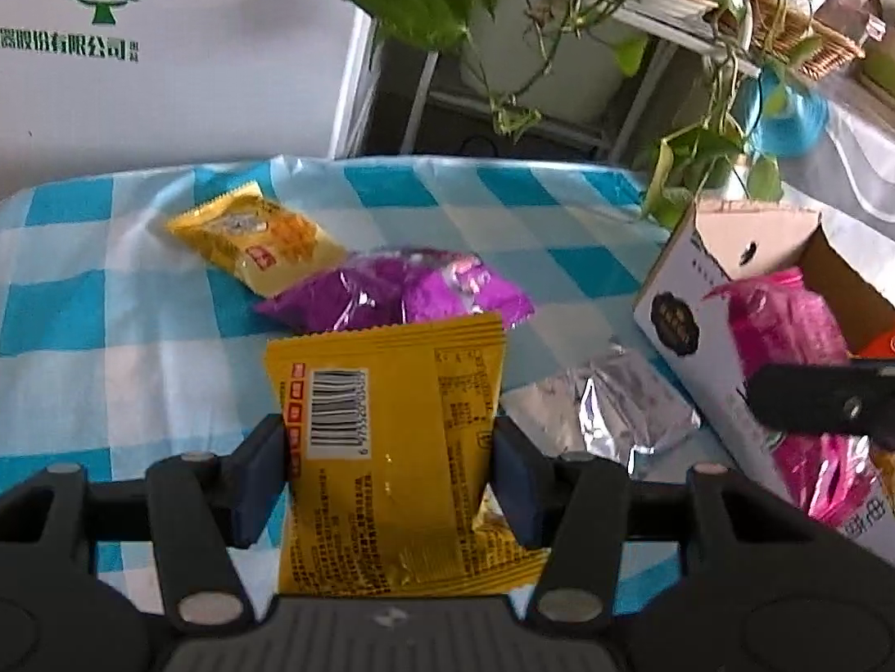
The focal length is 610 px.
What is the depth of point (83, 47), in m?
0.39
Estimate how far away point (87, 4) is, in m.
0.36
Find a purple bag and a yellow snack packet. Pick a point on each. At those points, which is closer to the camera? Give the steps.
Purple bag: pixel (398, 292), depth ~ 25.7 cm
Yellow snack packet: pixel (394, 456), depth ~ 13.8 cm
Depths: 13.8 < 25.7
Answer: yellow snack packet
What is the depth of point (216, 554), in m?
0.07
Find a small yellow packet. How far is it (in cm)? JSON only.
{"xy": [250, 242], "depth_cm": 31.6}
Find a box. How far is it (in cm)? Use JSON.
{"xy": [684, 308], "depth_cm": 31.3}
